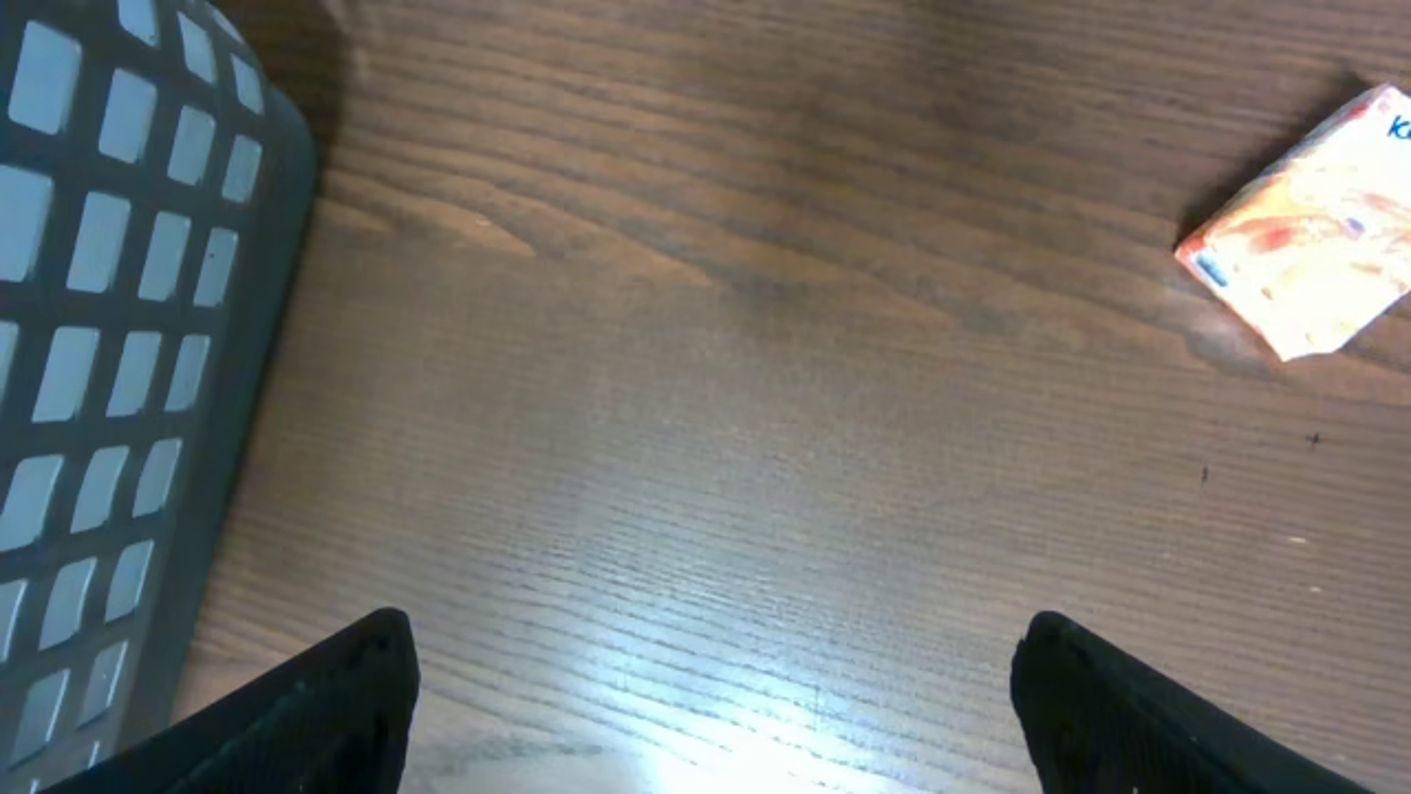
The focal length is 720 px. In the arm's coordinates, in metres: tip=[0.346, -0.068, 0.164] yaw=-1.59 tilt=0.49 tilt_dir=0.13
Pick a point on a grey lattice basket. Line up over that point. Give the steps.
Grey lattice basket: pixel (155, 142)
Going straight down, the gripper lands at: (745, 501)
Error right in the image: about -0.164 m
Error up in the image: about 0.108 m
Image right, in the arm's axes = (cos(yaw), sin(yaw)) = (cos(-1.59), sin(-1.59)) = (-0.019, -1.000)
Image up, in the arm's axes = (-sin(yaw), cos(yaw)) = (1.000, -0.019)
Move = error right * image right + error up * image up = -0.164 * (-0.019, -1.000) + 0.108 * (1.000, -0.019) = (0.111, 0.162) m
New position = tip + move = (0.346, -0.068) + (0.111, 0.162) = (0.457, 0.094) m
Distance to move = sqrt(0.111^2 + 0.162^2) = 0.196 m
Lined up already (within 0.02 m)? 0.196 >= 0.02, so no
